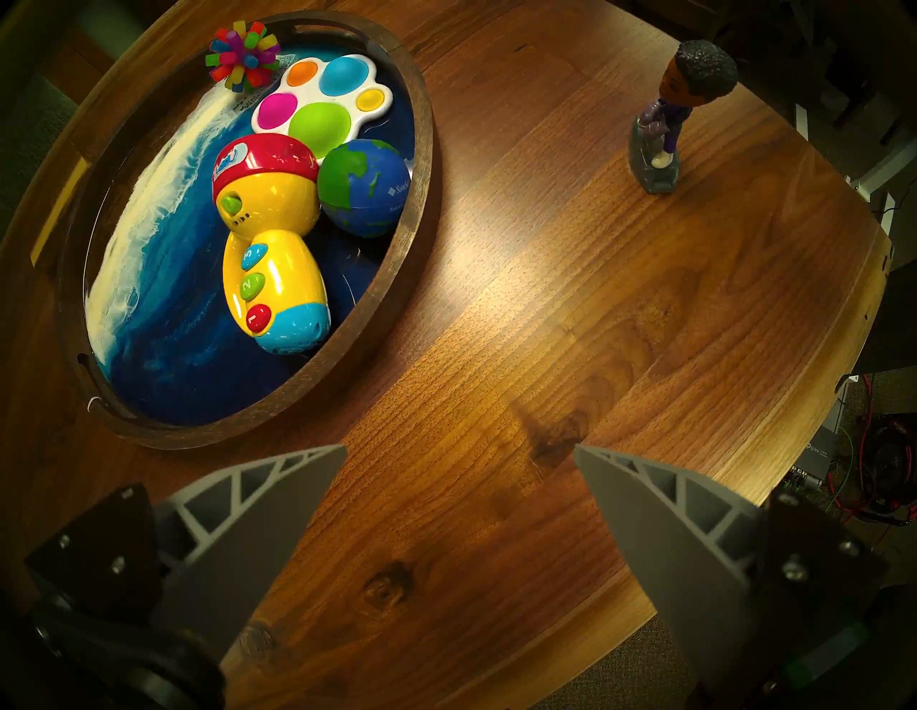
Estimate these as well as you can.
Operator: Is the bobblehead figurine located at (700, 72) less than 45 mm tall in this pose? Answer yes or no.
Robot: no
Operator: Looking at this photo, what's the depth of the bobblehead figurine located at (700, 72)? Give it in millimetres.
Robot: 161 mm
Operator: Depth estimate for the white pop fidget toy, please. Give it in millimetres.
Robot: 265 mm
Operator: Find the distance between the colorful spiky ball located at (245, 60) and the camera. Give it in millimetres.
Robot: 255 mm
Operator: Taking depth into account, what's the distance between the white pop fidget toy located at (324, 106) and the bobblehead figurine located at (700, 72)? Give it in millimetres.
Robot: 279 mm
